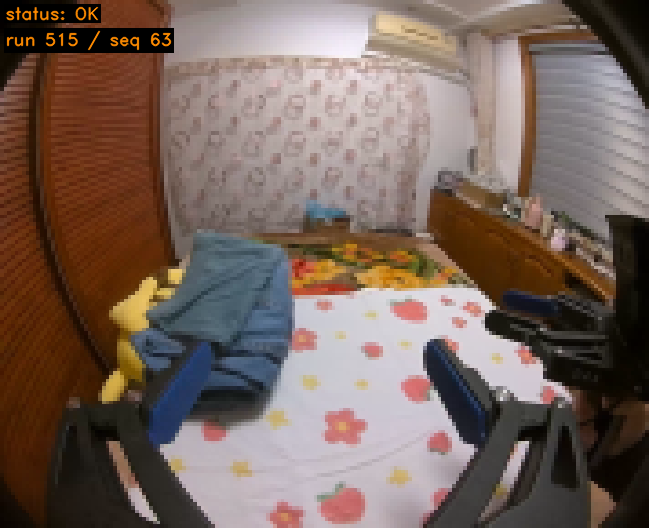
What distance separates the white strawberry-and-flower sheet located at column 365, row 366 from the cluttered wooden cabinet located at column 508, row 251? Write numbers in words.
fifty-nine inches
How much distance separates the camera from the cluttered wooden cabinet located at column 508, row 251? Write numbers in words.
fifty-two inches
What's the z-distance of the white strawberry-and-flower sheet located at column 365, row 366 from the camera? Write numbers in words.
fourteen inches
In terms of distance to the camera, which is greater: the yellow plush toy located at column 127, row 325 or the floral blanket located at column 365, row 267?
the floral blanket
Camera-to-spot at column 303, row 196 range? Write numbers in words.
seventy-eight inches
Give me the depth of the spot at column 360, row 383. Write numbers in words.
twelve inches
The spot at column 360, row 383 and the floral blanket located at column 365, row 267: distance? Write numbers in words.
thirty-six inches
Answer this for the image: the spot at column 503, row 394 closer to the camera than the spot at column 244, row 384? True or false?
true
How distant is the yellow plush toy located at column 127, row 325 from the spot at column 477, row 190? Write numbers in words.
eighty-three inches
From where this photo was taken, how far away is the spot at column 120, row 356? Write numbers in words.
seventeen inches
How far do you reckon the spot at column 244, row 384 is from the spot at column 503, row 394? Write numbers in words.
ten inches
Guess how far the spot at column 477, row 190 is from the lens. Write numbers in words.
sixty-four inches
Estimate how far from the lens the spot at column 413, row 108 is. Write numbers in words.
sixty-nine inches
